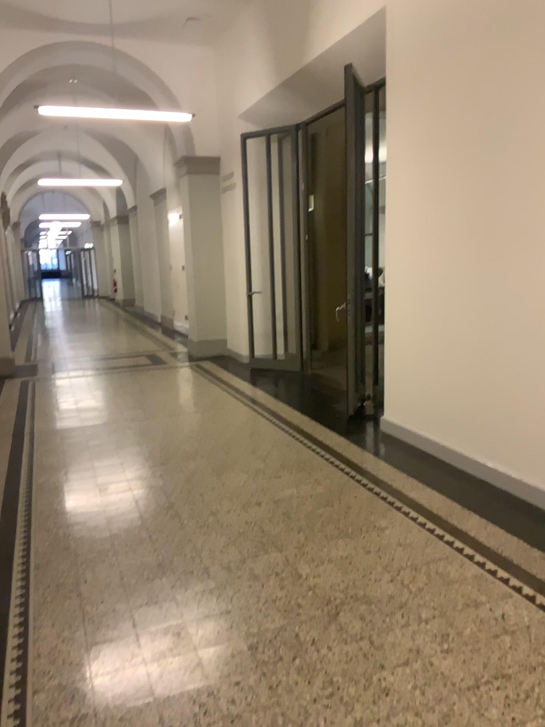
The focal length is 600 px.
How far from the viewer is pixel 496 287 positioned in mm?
3775

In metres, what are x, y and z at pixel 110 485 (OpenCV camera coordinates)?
(-1.08, 0.87, 4.05)

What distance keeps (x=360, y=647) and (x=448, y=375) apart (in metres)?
2.40

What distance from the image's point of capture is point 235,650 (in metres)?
2.35

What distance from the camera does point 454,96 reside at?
3996 millimetres

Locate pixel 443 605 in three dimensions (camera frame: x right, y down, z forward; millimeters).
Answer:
(744, 1082, 2615)

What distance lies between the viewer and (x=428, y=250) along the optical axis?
444 centimetres

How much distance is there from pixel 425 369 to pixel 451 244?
0.98 metres

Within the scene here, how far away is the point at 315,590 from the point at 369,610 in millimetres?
273

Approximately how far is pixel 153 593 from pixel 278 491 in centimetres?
130

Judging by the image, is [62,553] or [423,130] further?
[423,130]

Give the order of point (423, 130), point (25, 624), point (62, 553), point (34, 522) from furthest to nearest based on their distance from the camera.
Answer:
point (423, 130)
point (34, 522)
point (62, 553)
point (25, 624)

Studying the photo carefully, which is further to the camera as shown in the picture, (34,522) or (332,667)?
(34,522)

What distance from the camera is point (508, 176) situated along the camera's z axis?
142 inches

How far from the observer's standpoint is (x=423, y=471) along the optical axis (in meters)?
4.20

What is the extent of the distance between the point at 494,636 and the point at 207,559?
1379 mm

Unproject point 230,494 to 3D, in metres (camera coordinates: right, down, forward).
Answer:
(-0.27, 0.89, 3.87)

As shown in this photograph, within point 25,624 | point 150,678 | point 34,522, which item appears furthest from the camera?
point 34,522

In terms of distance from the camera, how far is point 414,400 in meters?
4.82

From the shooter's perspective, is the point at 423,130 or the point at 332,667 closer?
the point at 332,667

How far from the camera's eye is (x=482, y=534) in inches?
128

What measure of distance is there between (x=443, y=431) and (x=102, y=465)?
252cm

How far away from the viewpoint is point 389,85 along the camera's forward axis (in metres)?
4.72
